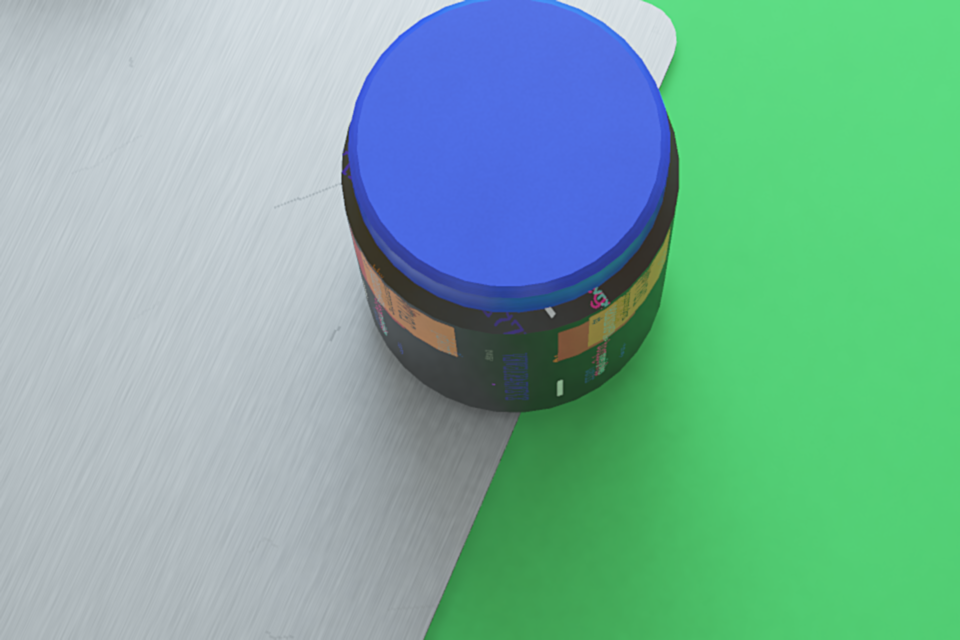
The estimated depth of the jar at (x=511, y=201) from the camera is 0.541 m.
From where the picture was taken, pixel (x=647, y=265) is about 0.557 m away.
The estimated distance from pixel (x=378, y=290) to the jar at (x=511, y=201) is 0.049 m.
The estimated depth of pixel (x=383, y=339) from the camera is 0.629 m.
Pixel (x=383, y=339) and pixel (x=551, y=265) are 0.101 m apart.
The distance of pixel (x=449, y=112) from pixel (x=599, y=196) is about 0.037 m.
